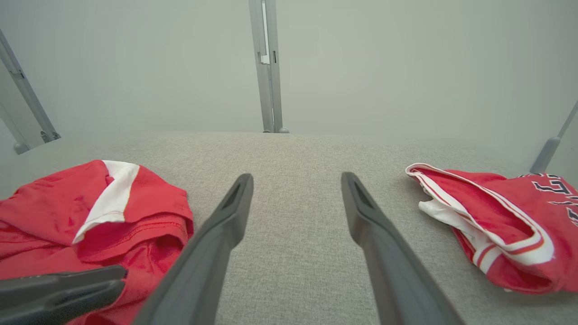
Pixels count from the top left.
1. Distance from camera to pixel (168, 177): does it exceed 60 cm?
No.
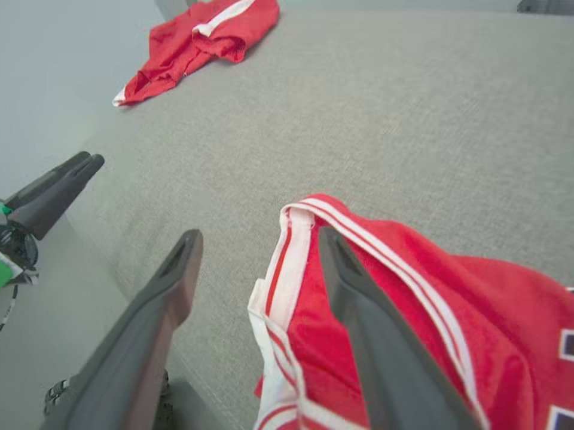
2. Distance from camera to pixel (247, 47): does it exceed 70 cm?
No.
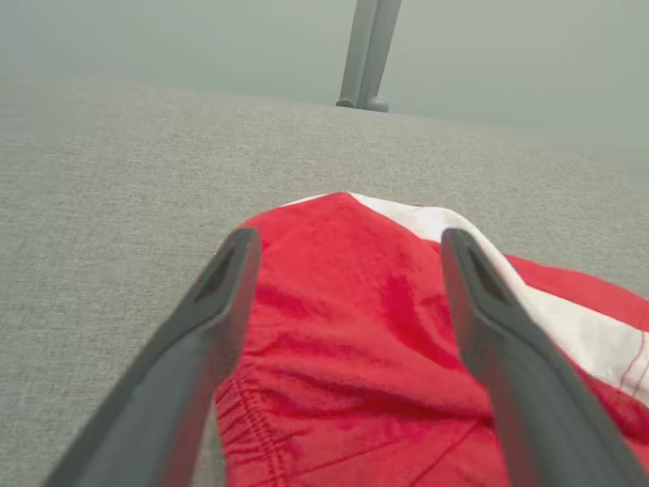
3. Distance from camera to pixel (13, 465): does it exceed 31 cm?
No.
